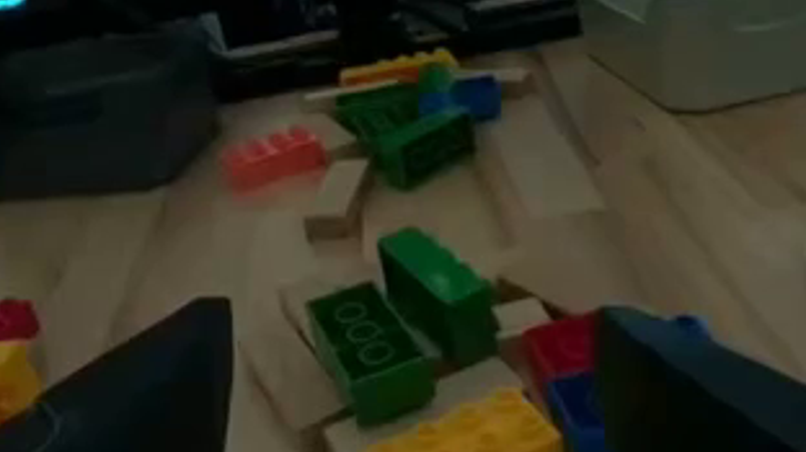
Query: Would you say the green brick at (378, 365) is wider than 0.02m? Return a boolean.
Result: true
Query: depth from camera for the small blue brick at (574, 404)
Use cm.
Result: I'd estimate 29.4cm.
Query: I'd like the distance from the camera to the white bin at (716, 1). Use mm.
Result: Roughly 502mm from the viewpoint.
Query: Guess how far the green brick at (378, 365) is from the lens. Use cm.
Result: The camera is 30.9cm from the green brick at (378, 365).
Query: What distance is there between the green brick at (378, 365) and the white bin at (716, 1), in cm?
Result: Roughly 33.6cm.
